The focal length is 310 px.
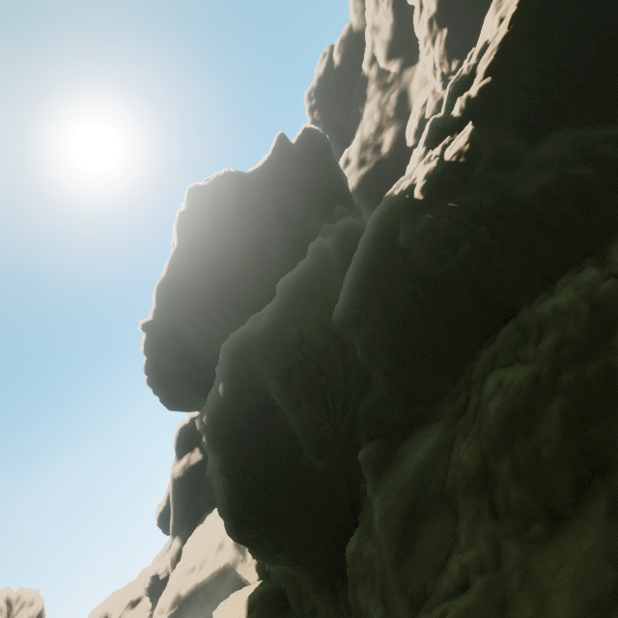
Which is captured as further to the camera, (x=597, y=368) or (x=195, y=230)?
(x=195, y=230)

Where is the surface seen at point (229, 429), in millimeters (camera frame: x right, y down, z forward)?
(-5632, 8499, 21844)

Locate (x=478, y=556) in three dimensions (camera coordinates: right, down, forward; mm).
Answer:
(5896, 8617, 10750)

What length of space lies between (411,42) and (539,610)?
90.0 metres

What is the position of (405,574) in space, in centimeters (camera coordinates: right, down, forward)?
(397, 1096, 1278)

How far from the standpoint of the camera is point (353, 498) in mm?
23969

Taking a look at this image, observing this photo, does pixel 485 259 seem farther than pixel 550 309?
Yes

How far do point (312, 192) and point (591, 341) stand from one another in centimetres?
4257

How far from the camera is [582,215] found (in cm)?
1355

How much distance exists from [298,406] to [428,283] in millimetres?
11603

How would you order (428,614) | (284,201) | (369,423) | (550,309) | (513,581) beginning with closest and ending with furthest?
(513,581), (428,614), (550,309), (369,423), (284,201)

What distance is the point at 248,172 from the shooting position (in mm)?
45531

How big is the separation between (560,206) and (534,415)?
933cm

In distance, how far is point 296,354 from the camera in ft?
71.1

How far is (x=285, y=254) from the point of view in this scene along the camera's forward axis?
42312 mm

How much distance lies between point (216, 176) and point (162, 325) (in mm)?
23054

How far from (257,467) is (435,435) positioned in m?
12.8

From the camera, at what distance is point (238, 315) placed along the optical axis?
38375 millimetres

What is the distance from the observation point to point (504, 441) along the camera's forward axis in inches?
468

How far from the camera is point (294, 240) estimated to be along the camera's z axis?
41.6 metres

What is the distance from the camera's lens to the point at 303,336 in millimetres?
22000

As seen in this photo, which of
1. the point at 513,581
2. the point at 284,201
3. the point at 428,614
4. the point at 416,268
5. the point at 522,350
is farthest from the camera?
the point at 284,201

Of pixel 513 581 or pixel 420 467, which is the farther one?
pixel 420 467
